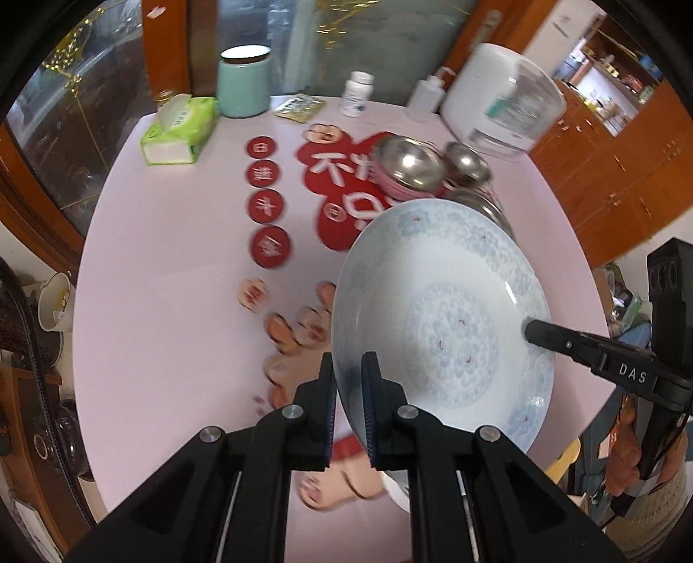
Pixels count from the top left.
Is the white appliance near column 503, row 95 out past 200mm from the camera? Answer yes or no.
yes
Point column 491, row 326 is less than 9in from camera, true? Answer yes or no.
yes
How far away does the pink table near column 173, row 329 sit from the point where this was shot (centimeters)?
about 26.7cm
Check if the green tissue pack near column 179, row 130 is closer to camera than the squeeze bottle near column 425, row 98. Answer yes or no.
yes
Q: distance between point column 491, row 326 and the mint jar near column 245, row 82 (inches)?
about 20.4in
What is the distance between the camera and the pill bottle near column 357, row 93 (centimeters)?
about 42.3cm
